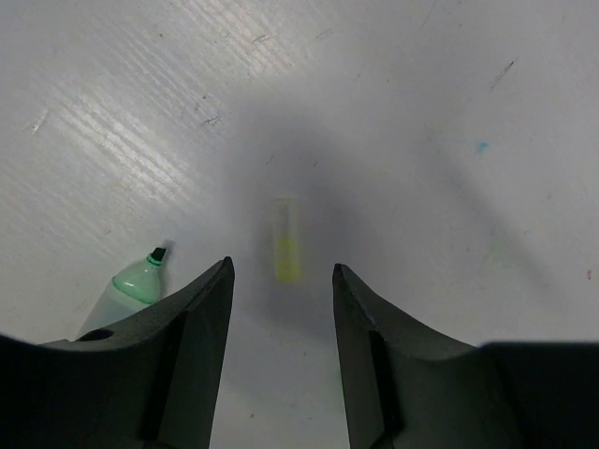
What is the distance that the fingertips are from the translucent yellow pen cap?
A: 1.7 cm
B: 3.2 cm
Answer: B
